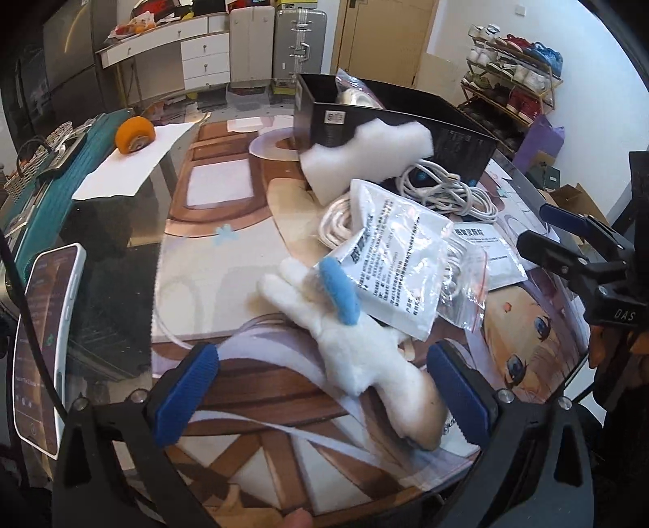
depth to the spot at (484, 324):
14cm
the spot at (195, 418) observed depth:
9cm
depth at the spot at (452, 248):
14cm
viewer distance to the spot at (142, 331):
11cm
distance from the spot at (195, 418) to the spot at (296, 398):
5cm
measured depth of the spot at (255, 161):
21cm
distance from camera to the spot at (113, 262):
14cm
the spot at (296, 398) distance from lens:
11cm
